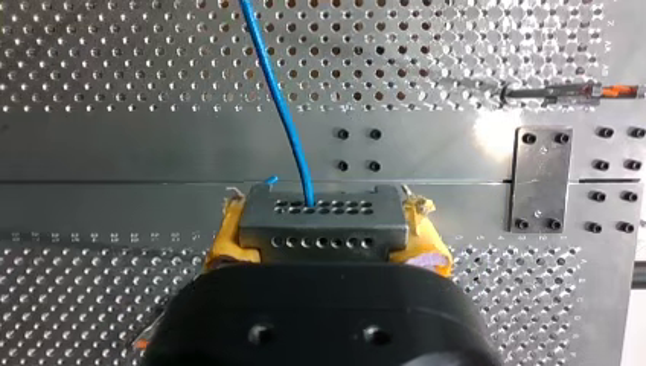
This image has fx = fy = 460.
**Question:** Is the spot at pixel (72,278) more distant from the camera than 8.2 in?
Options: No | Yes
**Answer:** Yes

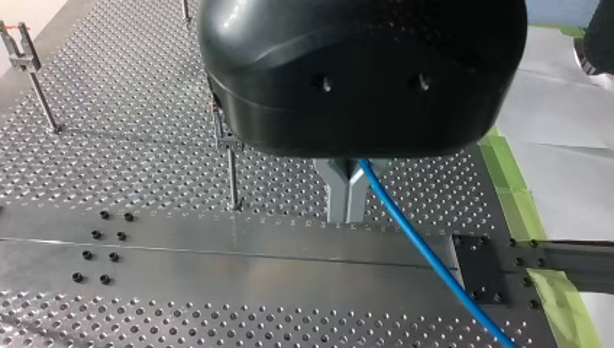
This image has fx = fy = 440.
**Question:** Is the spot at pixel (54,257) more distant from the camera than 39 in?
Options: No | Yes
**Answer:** No

